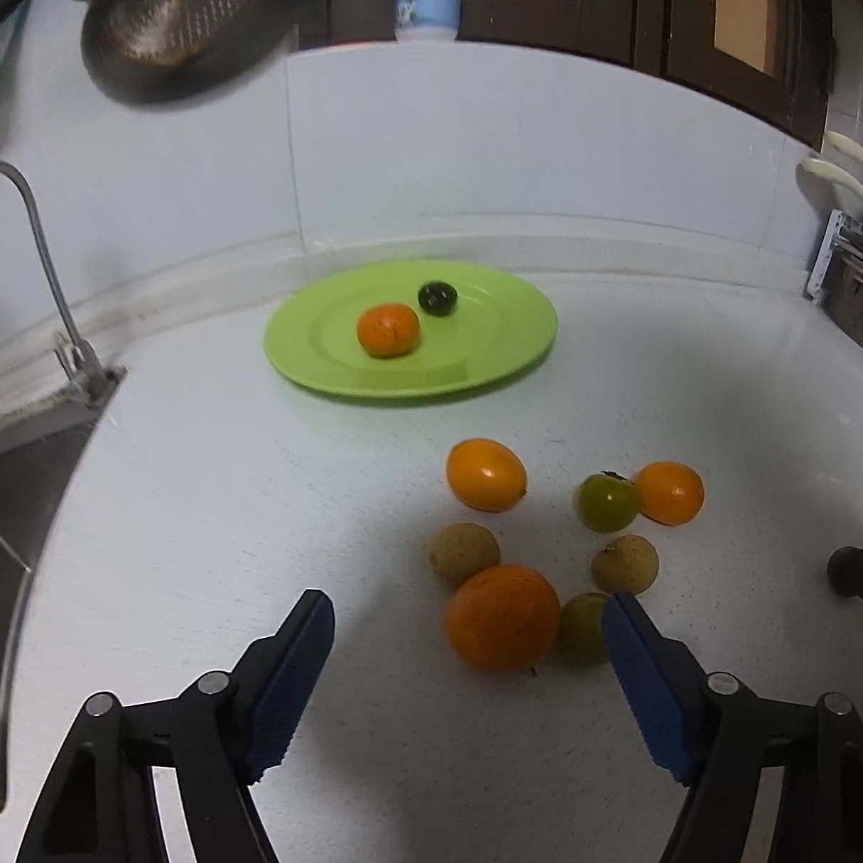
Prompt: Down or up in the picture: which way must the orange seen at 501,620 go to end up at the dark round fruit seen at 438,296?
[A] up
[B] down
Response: A

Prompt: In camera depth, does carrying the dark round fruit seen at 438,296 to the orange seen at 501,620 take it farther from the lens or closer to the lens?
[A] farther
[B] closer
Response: B

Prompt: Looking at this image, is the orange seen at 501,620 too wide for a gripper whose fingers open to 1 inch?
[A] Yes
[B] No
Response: A

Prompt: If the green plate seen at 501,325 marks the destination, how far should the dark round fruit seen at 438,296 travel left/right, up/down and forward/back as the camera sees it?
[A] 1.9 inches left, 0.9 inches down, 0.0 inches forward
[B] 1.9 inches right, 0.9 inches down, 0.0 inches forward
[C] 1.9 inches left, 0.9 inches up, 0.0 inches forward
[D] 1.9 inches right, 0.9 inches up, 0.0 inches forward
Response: B

